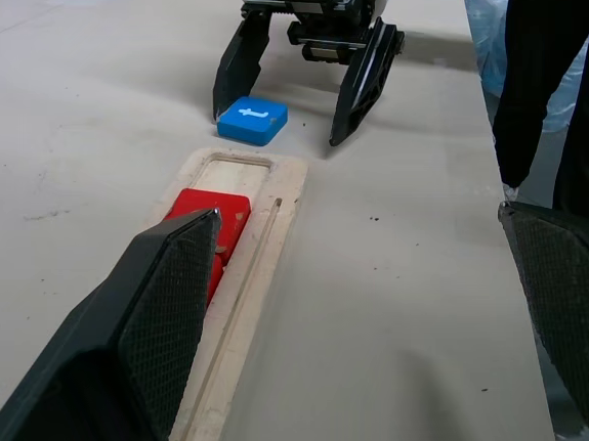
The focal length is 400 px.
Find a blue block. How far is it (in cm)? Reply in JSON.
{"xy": [251, 121], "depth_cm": 22.3}
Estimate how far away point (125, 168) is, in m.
0.207
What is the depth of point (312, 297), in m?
0.155
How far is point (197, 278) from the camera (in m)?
0.086
